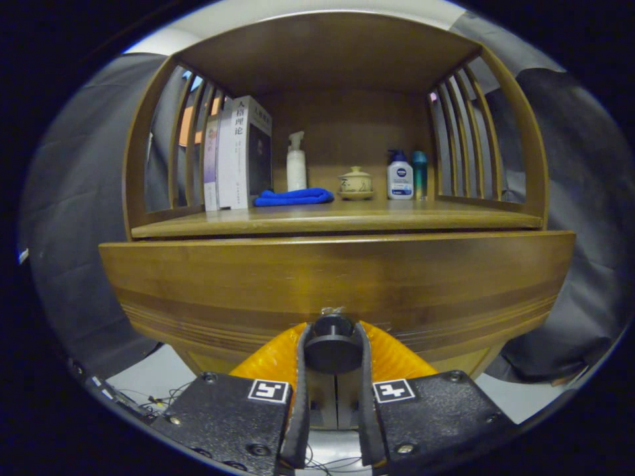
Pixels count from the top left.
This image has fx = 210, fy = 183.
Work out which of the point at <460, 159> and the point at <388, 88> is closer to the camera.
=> the point at <460, 159>
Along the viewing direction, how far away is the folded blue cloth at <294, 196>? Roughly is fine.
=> approx. 0.38 meters
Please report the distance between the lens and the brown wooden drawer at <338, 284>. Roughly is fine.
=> approx. 0.16 meters
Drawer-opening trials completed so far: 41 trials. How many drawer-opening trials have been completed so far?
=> 41 trials
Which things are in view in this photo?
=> Books, bottles, a blue cloth and a lidded cup are on a wooden shelf above a drawer, with a gripper in front.
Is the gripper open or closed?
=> The gripper appears to be closed around the drawer's dark knob.
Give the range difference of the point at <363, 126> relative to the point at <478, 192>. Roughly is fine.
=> approx. 0.17 meters
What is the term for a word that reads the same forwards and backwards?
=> A palindrome
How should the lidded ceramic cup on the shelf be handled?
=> Gently, keeping it upright.
